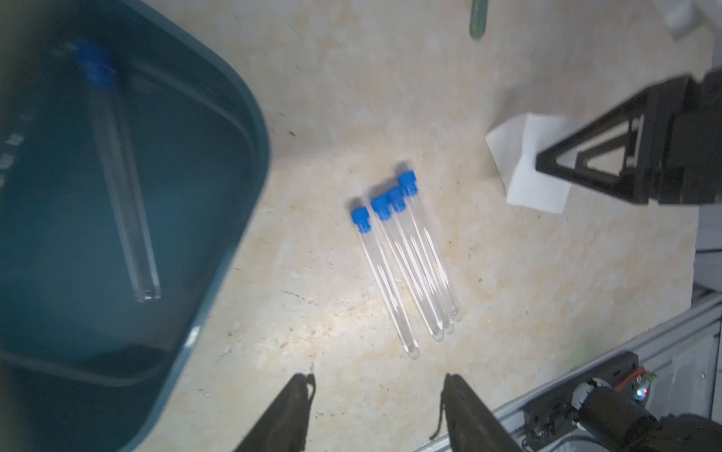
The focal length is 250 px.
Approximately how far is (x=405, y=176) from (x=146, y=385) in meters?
0.27

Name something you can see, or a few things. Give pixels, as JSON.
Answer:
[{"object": "teal tray", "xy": [255, 156]}]

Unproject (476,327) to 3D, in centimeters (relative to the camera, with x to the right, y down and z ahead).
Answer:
(12.3, 9.4, 29.0)

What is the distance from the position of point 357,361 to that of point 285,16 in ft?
0.93

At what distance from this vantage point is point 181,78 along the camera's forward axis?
0.17 meters

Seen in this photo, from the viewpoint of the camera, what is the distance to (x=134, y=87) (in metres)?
0.17

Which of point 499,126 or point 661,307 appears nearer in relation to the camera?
point 499,126

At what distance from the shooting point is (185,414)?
8.46 inches

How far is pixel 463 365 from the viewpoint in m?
0.29

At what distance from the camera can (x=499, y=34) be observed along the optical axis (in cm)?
24.2

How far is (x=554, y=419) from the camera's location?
33.6 centimetres

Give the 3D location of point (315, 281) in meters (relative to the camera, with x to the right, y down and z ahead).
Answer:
(-0.048, 0.037, 0.230)

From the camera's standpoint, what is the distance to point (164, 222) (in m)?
0.19

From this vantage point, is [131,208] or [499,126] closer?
[131,208]

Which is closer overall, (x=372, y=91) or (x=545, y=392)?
(x=372, y=91)

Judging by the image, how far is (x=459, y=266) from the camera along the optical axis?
27.0cm

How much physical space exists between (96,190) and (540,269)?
1.371ft

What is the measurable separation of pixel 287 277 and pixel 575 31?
37.5 centimetres
